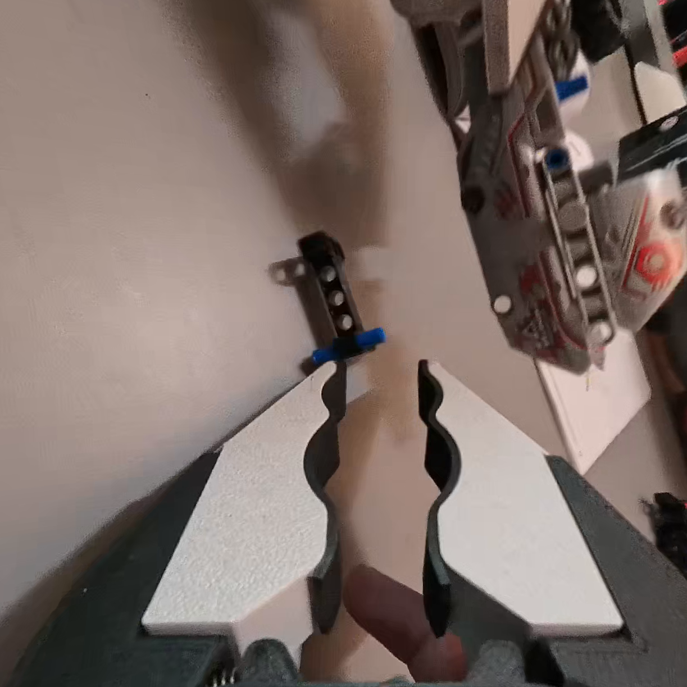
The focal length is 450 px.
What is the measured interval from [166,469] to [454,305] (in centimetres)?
13.7

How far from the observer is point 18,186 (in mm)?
120

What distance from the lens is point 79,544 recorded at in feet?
0.34

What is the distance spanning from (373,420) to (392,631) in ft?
0.22

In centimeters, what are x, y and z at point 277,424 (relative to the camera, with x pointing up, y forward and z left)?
(-1.9, 10.2, 1.4)

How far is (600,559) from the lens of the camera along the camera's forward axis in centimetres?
6.5

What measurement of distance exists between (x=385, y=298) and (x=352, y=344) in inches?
1.53

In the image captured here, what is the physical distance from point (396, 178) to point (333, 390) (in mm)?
117

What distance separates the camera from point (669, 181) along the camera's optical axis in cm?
11.9

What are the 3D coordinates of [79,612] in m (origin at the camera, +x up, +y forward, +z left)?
(-0.038, 0.063, 0.037)

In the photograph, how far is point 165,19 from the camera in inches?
6.16

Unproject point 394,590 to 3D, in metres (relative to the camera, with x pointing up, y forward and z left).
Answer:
(-0.078, 0.131, -0.016)

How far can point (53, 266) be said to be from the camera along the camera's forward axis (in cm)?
11.9

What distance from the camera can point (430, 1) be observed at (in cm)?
16.7

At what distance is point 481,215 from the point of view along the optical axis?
13.7cm

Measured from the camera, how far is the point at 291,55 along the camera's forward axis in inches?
7.22
